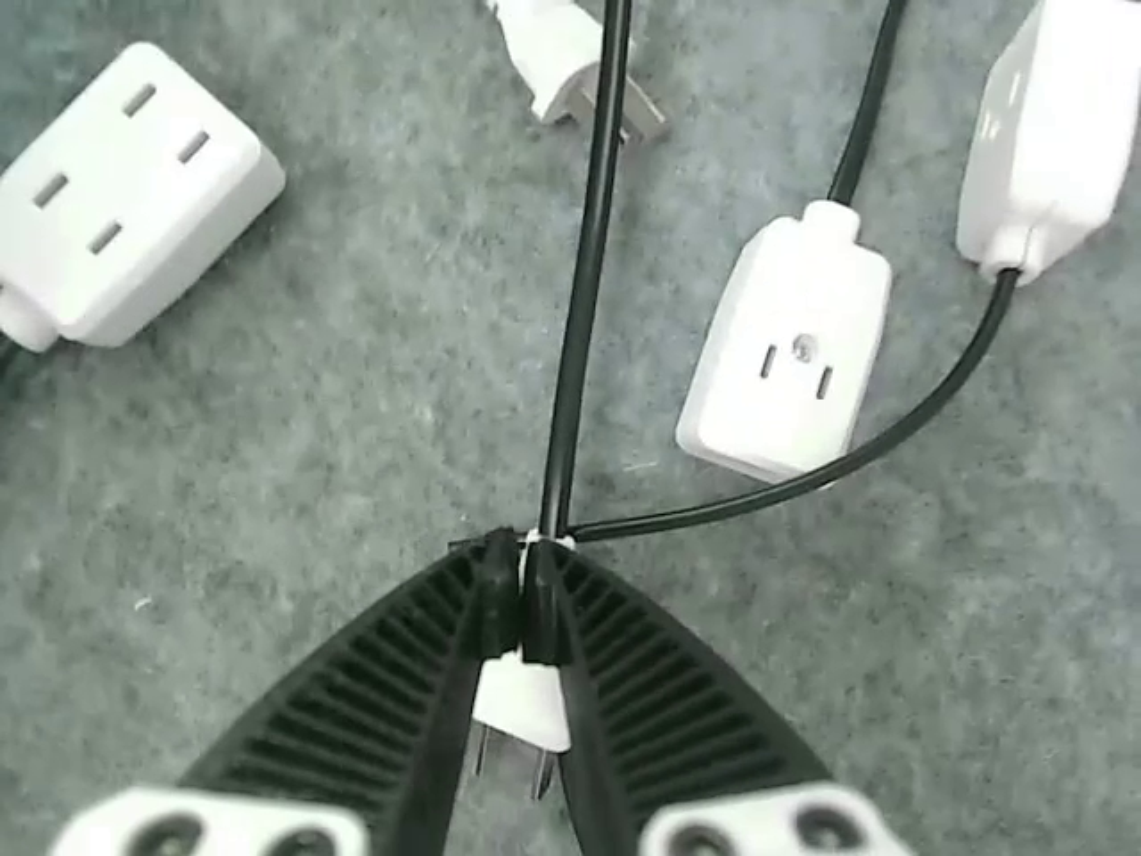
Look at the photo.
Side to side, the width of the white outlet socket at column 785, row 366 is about 3.2 cm.
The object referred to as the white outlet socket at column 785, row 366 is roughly 5.6 cm long.
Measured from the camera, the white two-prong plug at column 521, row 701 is 13.7 cm away.
